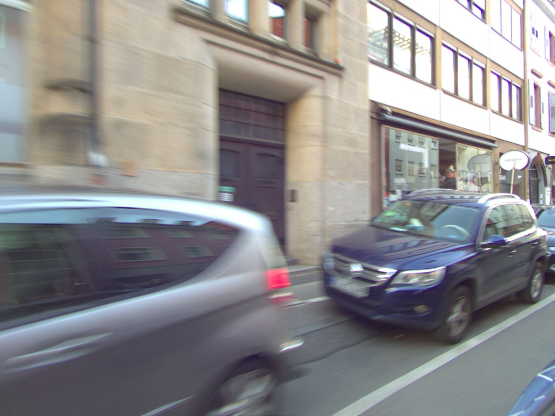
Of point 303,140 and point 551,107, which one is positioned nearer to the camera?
point 303,140

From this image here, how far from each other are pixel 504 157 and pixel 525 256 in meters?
10.7

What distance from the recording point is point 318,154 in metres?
7.20

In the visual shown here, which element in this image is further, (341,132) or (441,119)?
(441,119)

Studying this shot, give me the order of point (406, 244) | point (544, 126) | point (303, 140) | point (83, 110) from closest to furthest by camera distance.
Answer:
point (406, 244) < point (83, 110) < point (303, 140) < point (544, 126)

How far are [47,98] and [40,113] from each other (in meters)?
0.27

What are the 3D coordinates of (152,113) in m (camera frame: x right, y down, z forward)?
(-1.83, -1.34, 5.03)

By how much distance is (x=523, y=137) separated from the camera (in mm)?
15583

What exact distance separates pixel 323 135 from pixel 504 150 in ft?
36.5

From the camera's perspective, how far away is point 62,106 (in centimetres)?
450

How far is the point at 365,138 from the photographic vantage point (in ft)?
26.2

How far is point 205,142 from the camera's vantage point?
18.2 ft

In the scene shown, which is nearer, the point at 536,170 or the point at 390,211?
the point at 390,211

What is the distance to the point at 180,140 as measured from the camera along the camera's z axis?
5.23 m

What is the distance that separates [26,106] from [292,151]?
15.5 ft

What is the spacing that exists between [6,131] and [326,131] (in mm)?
5446

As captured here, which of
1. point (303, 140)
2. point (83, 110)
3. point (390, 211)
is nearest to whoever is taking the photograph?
point (83, 110)

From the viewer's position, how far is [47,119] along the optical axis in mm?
4378

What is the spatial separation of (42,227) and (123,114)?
361 centimetres

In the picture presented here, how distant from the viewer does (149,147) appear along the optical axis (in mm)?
4939

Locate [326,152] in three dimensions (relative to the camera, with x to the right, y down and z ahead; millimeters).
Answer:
(1030, -1127, 7249)

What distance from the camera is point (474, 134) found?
40.9ft

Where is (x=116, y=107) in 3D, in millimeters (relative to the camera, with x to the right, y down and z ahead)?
(-2209, -1325, 4683)
